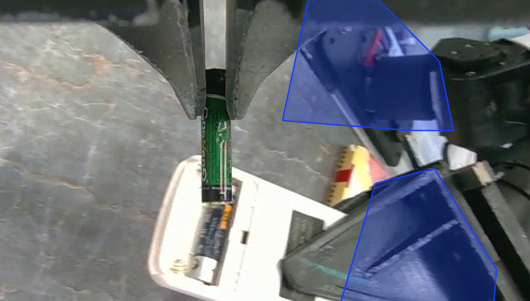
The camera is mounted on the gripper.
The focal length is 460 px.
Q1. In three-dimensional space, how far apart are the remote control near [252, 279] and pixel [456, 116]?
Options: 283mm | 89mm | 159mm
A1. 283mm

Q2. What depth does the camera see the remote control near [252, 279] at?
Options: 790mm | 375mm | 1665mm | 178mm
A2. 178mm

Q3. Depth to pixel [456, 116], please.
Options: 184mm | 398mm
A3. 398mm

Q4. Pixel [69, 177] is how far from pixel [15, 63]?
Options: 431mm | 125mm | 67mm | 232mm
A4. 67mm

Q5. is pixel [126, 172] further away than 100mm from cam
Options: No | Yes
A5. Yes

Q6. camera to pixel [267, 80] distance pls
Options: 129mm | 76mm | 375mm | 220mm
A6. 375mm

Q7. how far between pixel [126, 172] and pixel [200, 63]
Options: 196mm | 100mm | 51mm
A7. 196mm

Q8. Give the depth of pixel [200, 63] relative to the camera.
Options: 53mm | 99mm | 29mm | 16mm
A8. 99mm

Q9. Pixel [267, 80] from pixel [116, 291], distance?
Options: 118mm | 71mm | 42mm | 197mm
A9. 197mm

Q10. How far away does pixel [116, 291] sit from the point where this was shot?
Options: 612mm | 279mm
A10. 279mm

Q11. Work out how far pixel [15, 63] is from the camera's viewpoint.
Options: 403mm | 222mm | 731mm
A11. 222mm

